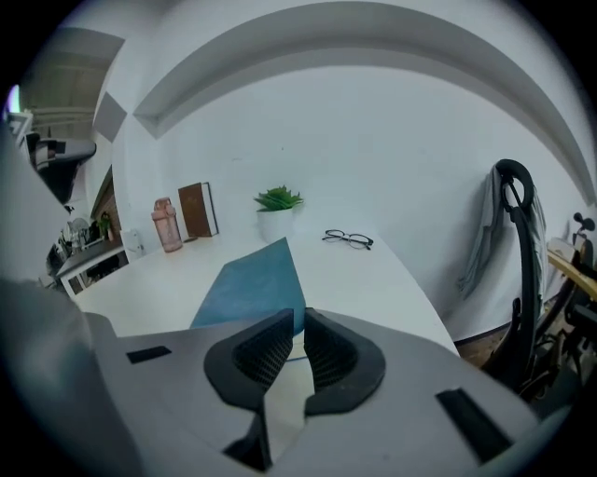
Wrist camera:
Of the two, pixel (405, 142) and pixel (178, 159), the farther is pixel (178, 159).
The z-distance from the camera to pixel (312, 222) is 0.459 m.
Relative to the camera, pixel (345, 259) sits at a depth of 0.300 m.
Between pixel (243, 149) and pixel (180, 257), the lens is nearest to pixel (180, 257).
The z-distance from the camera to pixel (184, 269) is 0.290 m.
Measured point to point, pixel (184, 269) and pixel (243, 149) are 0.420 m apart.
